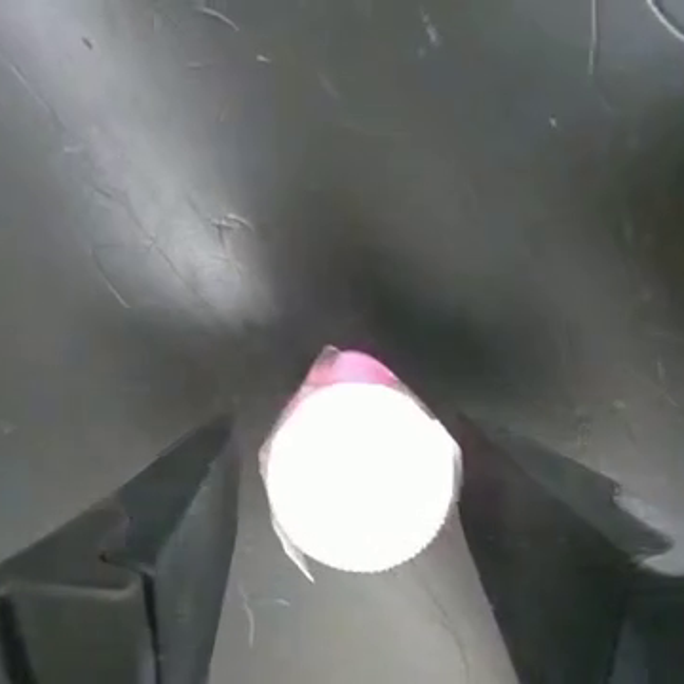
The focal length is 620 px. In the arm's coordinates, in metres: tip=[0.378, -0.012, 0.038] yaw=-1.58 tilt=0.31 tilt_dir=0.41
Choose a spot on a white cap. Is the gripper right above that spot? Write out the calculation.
White cap: at (360, 481)
Where the gripper would land: (358, 444)
Error right in the image ≈ 0.001 m
Error up in the image ≈ -0.001 m
Image right, in the arm's axes = (cos(yaw), sin(yaw)) = (cos(-1.58), sin(-1.58)) = (-0.009, -1.000)
Image up, in the arm's axes = (-sin(yaw), cos(yaw)) = (1.000, -0.009)
Move = error right · image right + error up · image up = 0.001 · (-0.009, -1.000) + (-0.001) · (1.000, -0.009) = (-0.001, -0.001) m
New position = tip + move = (0.378, -0.012) + (-0.001, -0.001) = (0.377, -0.013) m
Length of the move = √((-0.001)² + (-0.001)²) = 0.001 m
Lined up (within 0.02 m)? 0.001 < 0.02, so yes
